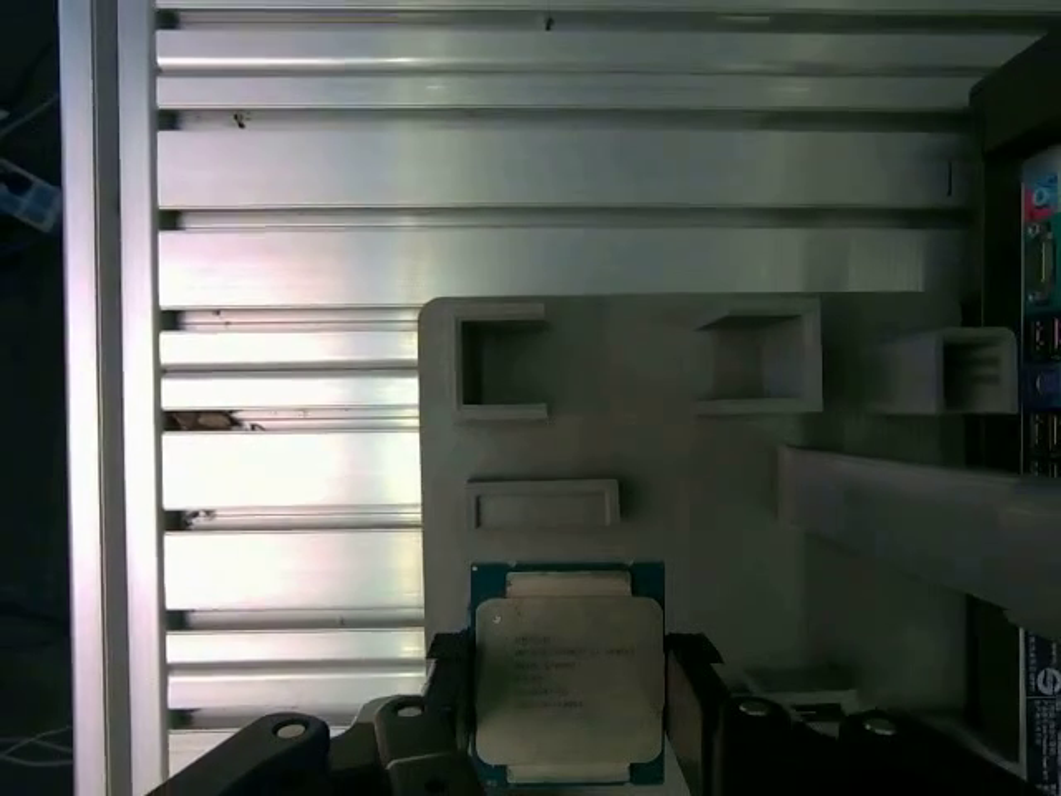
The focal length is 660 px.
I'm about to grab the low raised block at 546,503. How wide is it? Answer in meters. 0.018 m
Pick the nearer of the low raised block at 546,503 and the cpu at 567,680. The cpu
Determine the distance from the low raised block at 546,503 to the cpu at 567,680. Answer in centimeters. 10.6 cm
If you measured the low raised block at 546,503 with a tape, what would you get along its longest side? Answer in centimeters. 5.5 cm
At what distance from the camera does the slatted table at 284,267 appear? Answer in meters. 0.259 m
